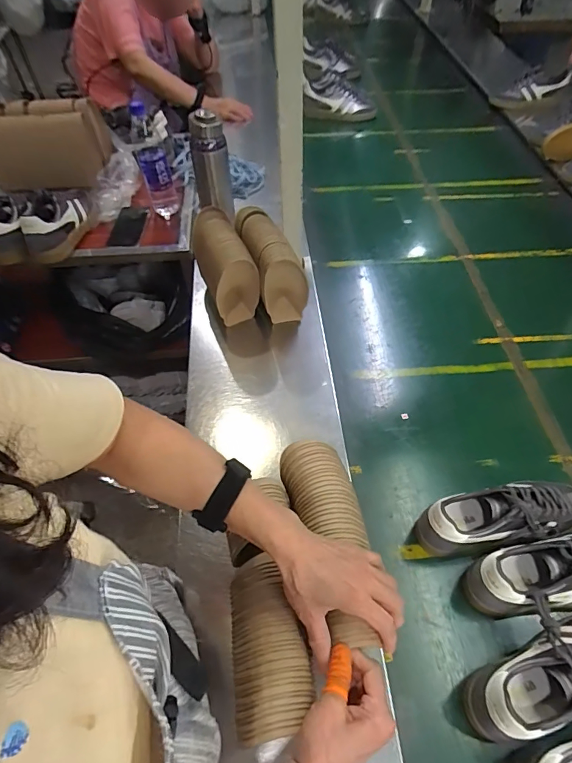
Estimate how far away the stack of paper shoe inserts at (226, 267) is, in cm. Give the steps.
Opposite edges: (201, 208), (250, 320)
Actual size ≈ 23.7 cm
Size in pixels = √((250 - 201)² + (320 - 208)²) = 122 px
Focal length ≈ 420 px
Distance = focal length × actual size / size in pixels = 420 × 23.7 / 122 = 81.6 cm
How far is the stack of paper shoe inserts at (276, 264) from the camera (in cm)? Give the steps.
Opposite edges: (255, 206), (295, 322)
Actual size ≈ 23.9 cm
Size in pixels = √((295 - 255)² + (322 - 206)²) = 123 px
Distance = focal length × actual size / size in pixels = 420 × 23.9 / 123 = 81.6 cm
